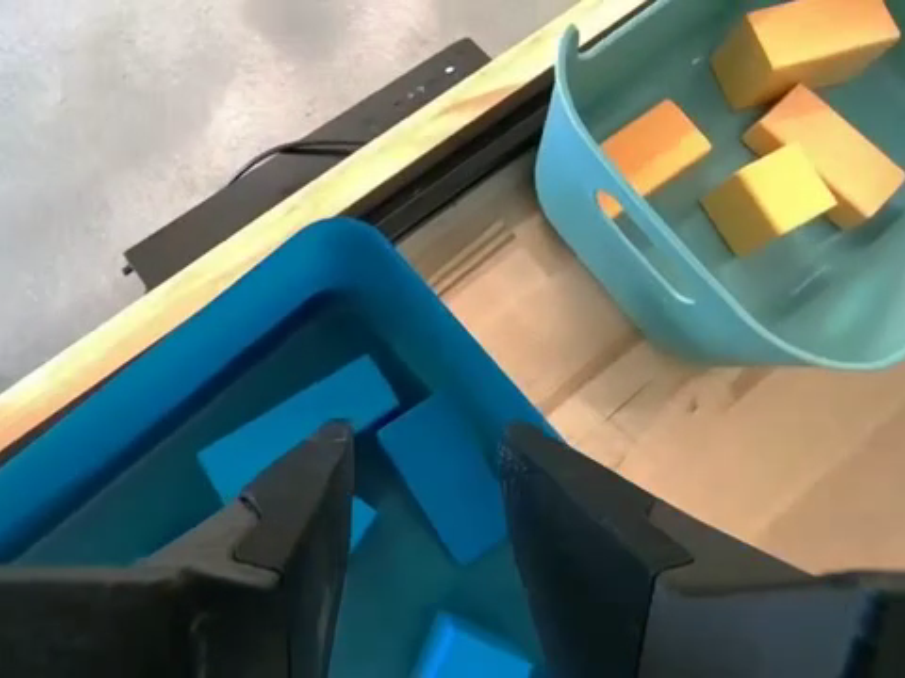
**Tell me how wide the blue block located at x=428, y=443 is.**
The blue block located at x=428, y=443: about 2.9 centimeters.

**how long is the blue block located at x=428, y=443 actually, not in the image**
It's about 6.1 centimeters long.

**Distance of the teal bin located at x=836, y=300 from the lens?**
Its depth is about 25.6 centimeters.

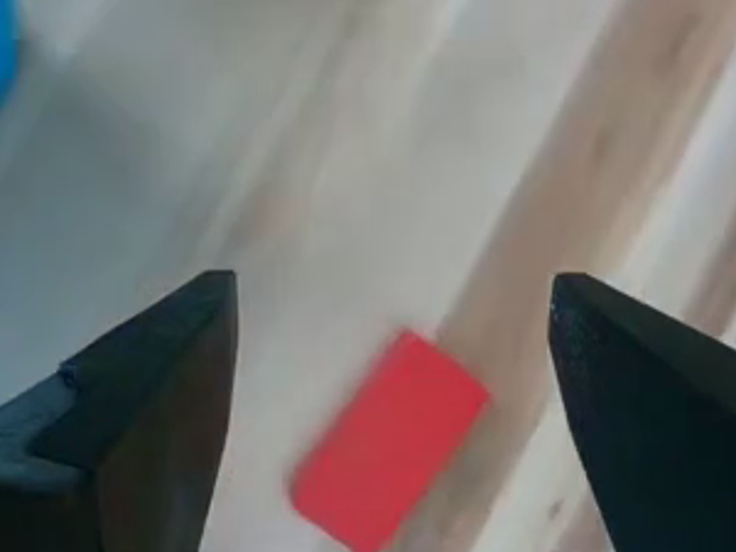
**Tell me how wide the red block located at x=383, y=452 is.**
The red block located at x=383, y=452: about 3.2 centimeters.

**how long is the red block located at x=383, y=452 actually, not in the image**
It's about 5.8 centimeters long.

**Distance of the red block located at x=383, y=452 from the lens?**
Its depth is about 22.6 centimeters.

